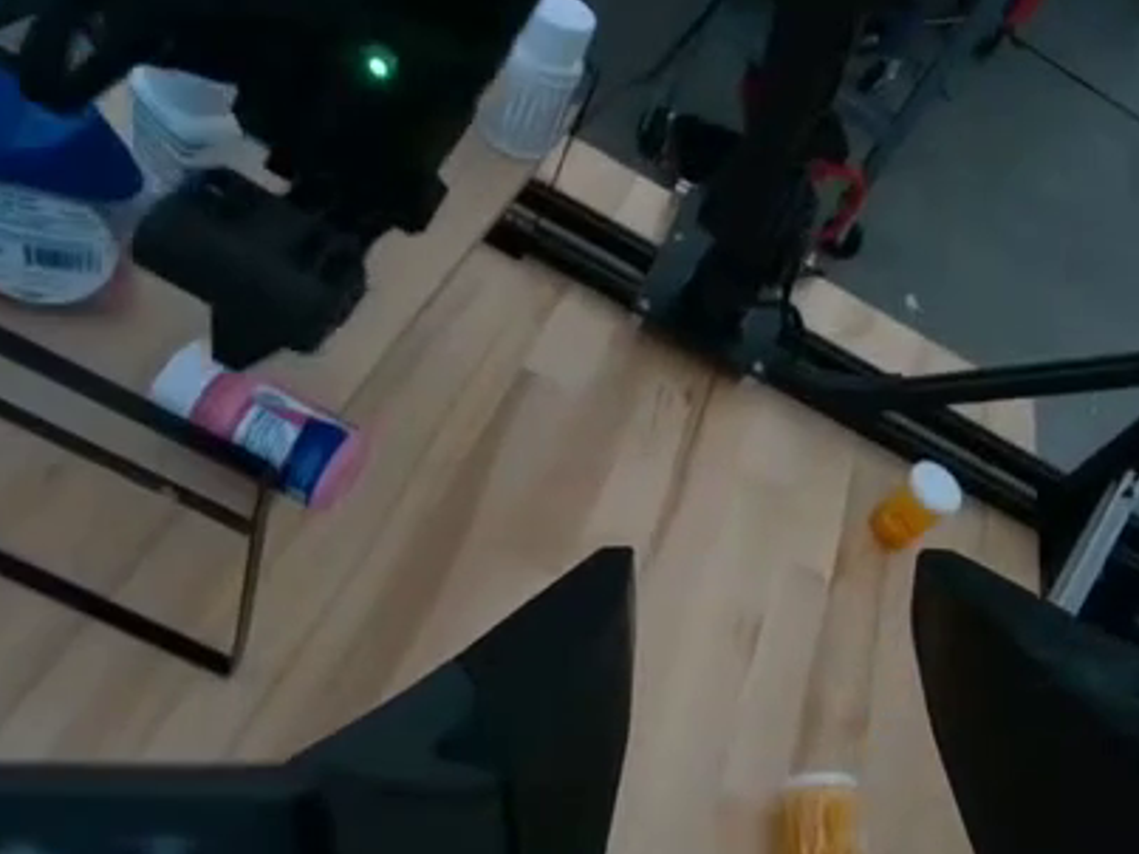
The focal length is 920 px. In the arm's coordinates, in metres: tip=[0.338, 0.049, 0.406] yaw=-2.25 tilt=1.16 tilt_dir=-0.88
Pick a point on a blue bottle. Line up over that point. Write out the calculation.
Blue bottle: at (15, 176)
Where the gripper would land: below the picture
Offset right in the picture: about -0.204 m
Offset up in the picture: about 0.235 m
Picture right, in the arm's axes = (cos(yaw), sin(yaw)) = (cos(-2.25), sin(-2.25)) = (-0.628, -0.778)
Picture up, in the arm's axes = (-sin(yaw), cos(yaw)) = (0.778, -0.628)
Move = offset right * picture right + offset up * picture up = -0.204 * (-0.628, -0.778) + 0.235 * (0.778, -0.628) = (0.311, 0.011) m
Goal = tip + move = (0.338, 0.049) + (0.311, 0.011) = (0.649, 0.060) m
Distance to move = sqrt(0.311^2 + 0.011^2) = 0.311 m
Lined up before moving (within 0.02 m)? 0.311 >= 0.02, so no
